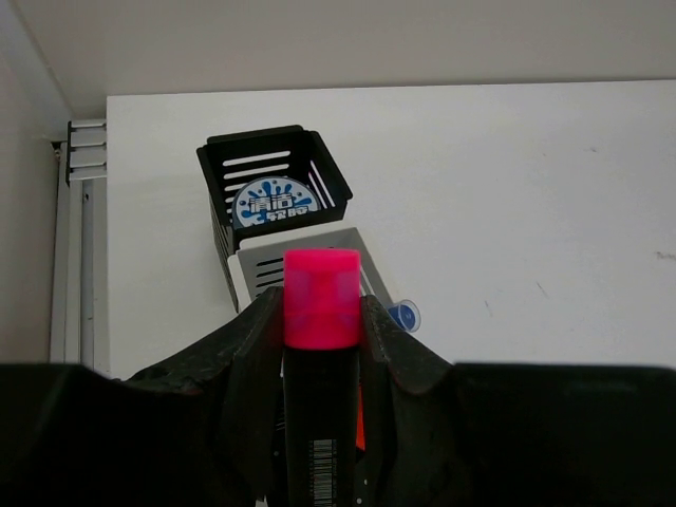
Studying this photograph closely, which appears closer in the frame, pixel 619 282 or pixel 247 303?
pixel 247 303

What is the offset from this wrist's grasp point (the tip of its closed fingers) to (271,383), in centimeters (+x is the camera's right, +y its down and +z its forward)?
(-1.1, 1.7, -4.0)

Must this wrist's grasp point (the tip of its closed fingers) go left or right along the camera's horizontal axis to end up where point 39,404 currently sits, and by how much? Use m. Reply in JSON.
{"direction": "left", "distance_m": 0.017}

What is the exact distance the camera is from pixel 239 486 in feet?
0.26

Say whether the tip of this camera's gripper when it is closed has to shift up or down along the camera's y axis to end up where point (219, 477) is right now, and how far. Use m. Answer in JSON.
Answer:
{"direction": "down", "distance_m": 0.021}

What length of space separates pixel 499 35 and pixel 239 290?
19.63 inches

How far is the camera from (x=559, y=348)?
13.92 inches

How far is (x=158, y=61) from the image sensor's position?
1.395ft

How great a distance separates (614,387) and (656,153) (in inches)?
26.88

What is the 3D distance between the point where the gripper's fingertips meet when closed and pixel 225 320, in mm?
189

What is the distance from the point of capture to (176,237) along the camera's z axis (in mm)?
353

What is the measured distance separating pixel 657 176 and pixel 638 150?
0.164 feet

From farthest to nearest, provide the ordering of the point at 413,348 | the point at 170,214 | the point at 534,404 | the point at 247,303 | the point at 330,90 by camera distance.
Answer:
1. the point at 330,90
2. the point at 170,214
3. the point at 247,303
4. the point at 413,348
5. the point at 534,404

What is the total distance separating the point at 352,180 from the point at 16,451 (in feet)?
1.35

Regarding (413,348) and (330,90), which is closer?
(413,348)

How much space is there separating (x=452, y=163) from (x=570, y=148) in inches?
7.19

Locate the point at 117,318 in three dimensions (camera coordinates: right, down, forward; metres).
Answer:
(-0.163, 0.045, 0.305)

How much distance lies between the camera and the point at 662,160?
1.808 ft

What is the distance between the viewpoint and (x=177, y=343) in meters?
0.30

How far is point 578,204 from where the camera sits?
46.8 cm

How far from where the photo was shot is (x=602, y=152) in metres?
0.54

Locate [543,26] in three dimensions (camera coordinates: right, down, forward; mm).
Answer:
(265, -297, 529)

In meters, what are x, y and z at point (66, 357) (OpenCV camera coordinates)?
(-0.200, 0.074, 0.302)

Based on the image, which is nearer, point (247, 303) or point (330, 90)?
point (247, 303)

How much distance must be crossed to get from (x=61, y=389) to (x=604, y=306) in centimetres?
45.0

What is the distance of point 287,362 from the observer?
0.14 metres

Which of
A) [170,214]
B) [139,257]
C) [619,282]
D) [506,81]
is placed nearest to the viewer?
[139,257]
